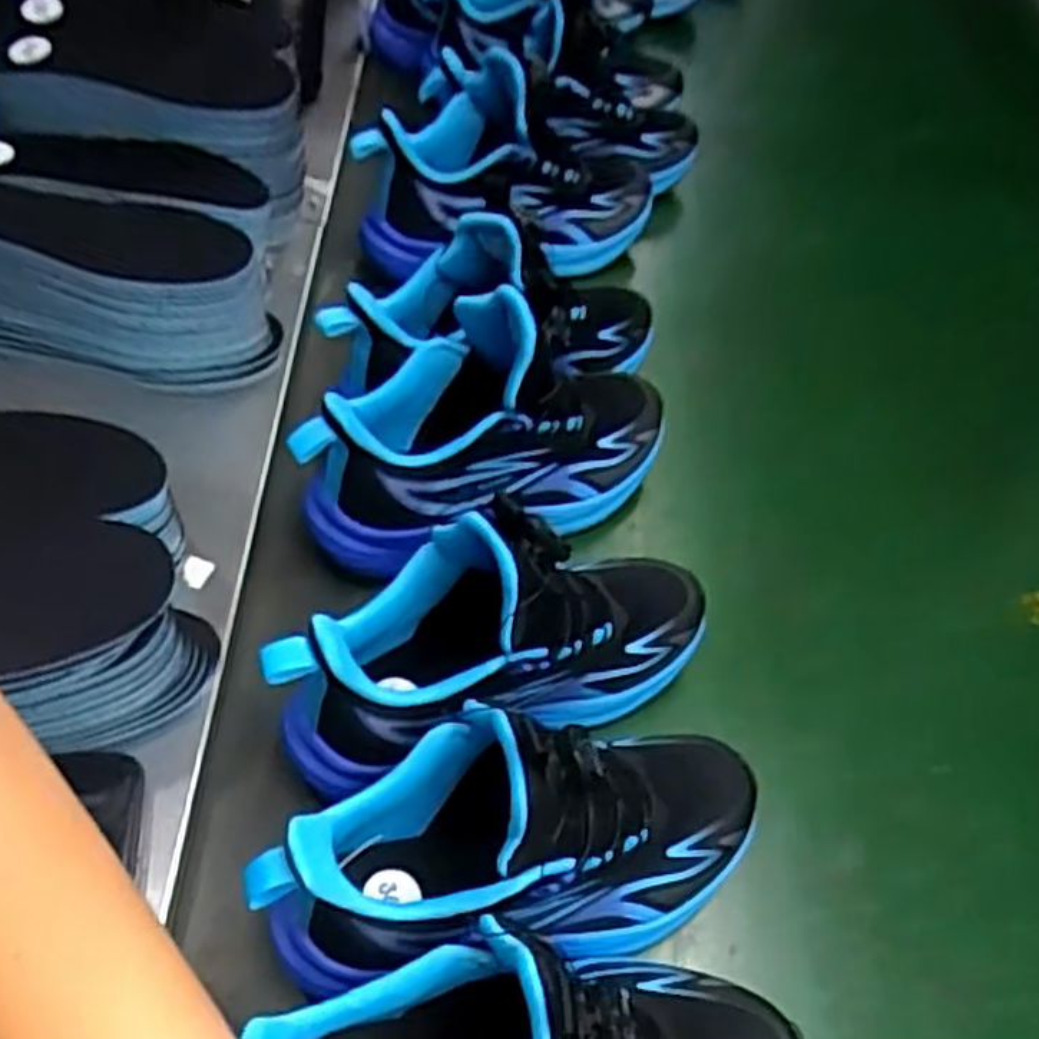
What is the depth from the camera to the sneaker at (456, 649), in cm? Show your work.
Edges: (282, 719), (704, 589)
Actual size across the line of sight ≈ 22.6 cm
Size in the image = √((704 - 282)² + (719 - 589)²) = 442 px
Focal length ≈ 990 px
Depth = focal length · actual size / size in the image = 990 · 22.6 / 442 = 50.6 cm
